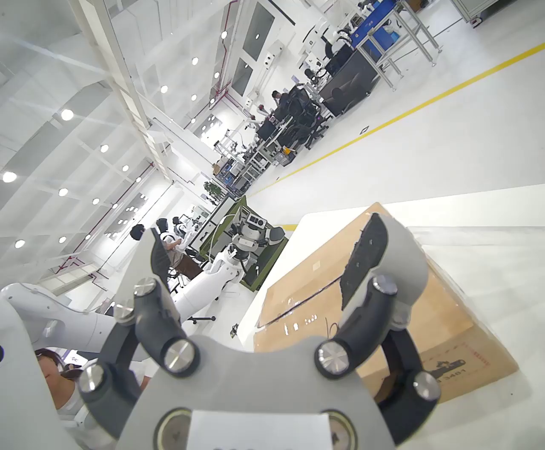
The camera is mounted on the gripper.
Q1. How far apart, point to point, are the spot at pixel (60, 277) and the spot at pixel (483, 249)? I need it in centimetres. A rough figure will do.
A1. About 747 cm.

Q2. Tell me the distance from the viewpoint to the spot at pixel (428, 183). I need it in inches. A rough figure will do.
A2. That's 53 in.

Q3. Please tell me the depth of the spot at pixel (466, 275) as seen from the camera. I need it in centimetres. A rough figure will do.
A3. It's 31 cm away.

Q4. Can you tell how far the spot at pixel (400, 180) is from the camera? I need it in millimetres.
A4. I'd say 1597 mm.

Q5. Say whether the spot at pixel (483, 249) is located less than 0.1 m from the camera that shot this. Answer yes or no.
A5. No

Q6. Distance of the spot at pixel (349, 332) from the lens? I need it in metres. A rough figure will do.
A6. I'd say 0.06 m.

